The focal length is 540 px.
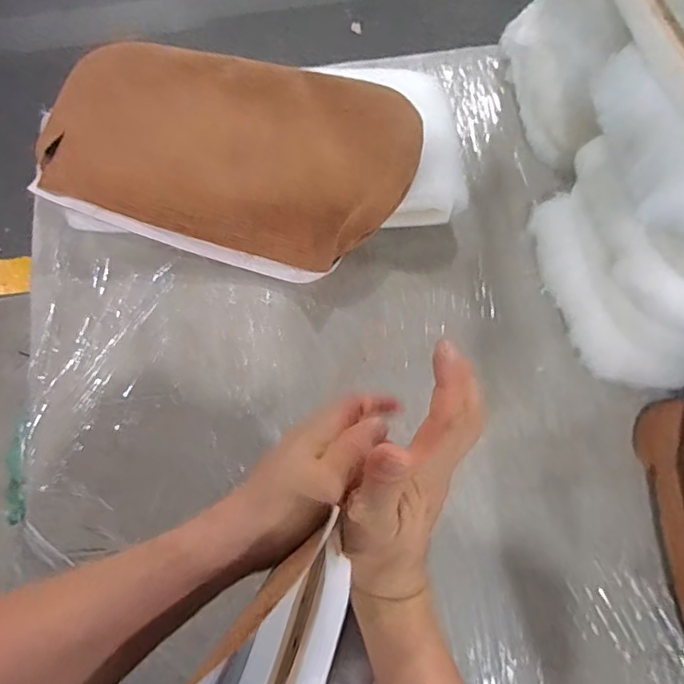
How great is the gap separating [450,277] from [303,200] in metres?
0.198

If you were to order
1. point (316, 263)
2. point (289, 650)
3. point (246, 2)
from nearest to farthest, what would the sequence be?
point (289, 650)
point (316, 263)
point (246, 2)

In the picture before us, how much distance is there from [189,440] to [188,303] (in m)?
0.160

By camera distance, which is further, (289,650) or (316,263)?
(316,263)

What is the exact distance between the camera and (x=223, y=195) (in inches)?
23.89

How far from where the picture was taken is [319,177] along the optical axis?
2.015ft

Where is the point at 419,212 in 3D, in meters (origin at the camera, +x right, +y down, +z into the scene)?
(0.085, -0.152, 0.641)

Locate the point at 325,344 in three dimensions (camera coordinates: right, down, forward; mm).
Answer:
(-23, 1, 620)

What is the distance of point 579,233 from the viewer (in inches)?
24.21

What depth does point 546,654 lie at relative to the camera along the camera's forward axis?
54.9 centimetres

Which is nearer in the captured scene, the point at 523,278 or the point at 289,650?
the point at 289,650

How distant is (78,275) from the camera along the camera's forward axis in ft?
1.959

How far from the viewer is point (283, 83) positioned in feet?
2.094

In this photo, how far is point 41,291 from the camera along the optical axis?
59.3 centimetres

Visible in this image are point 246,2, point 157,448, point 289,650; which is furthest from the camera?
point 246,2

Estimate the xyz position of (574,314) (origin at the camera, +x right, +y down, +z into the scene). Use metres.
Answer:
(0.240, -0.032, 0.618)

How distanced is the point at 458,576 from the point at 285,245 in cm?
38.4

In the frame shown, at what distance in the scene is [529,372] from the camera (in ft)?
2.075

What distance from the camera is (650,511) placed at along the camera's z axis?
1.987 ft

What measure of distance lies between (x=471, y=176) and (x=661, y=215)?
0.995 ft

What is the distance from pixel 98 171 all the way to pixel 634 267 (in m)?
0.564

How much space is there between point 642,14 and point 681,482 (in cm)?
42.3

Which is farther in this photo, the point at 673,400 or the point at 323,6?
the point at 323,6
